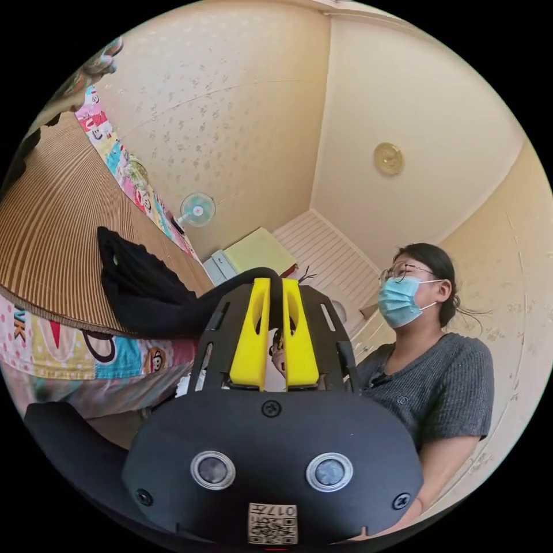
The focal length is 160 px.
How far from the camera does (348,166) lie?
200.4cm

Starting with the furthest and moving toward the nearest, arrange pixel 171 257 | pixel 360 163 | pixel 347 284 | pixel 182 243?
pixel 347 284
pixel 360 163
pixel 182 243
pixel 171 257

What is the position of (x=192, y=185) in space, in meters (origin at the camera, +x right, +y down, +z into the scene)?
(-0.990, -1.088, 1.486)

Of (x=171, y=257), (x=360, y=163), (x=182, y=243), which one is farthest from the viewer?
(x=360, y=163)

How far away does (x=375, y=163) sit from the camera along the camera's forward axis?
5.348ft

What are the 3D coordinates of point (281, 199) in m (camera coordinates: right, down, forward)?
(0.028, -1.446, 2.612)

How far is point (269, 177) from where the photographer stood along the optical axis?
2.08 metres

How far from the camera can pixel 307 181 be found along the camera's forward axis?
2.62m

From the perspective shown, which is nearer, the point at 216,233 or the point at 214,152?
the point at 214,152

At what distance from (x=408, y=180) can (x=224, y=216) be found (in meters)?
2.57

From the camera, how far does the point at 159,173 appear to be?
3.693 feet

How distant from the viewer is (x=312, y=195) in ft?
10.11

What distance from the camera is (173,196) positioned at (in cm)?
143.0

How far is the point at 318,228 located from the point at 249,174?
194.4cm

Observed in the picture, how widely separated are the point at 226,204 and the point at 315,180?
6.004ft

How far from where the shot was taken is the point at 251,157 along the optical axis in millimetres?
1636

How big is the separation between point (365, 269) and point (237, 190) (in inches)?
108.21

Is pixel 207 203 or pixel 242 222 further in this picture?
pixel 242 222

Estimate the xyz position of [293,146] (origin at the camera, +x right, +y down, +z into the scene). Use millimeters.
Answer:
(194, -1917, 1820)

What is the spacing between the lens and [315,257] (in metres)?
3.10

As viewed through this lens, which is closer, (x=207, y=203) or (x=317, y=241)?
(x=207, y=203)

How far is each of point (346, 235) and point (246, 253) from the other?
6.705 ft

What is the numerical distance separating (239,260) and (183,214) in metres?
1.27
